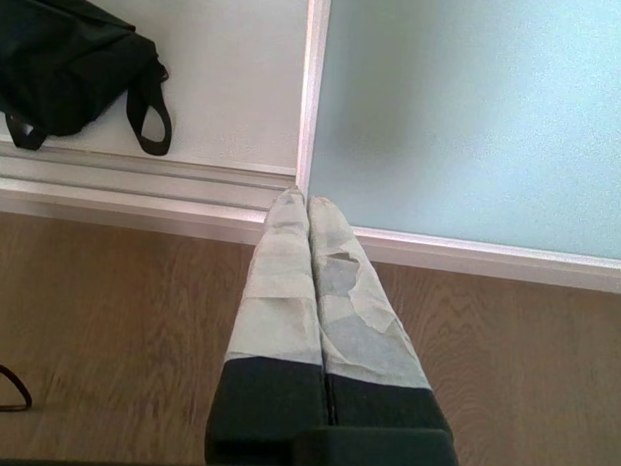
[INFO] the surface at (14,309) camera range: 68cm
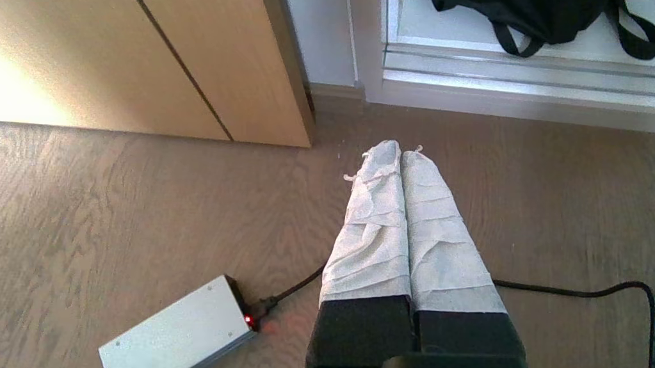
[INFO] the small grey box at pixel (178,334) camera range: 66cm
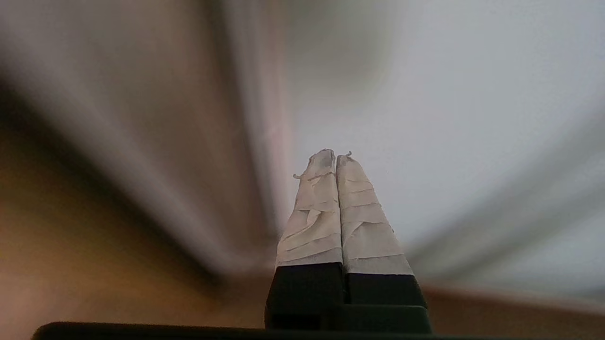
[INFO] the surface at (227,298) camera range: 84cm
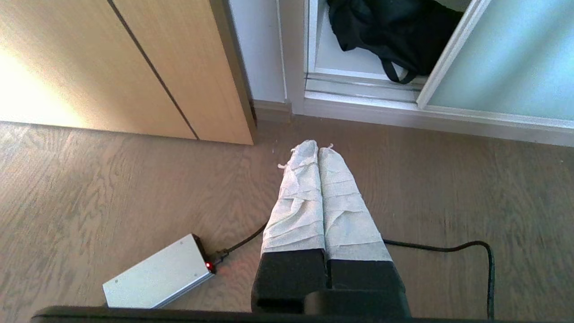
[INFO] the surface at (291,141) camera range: 82cm
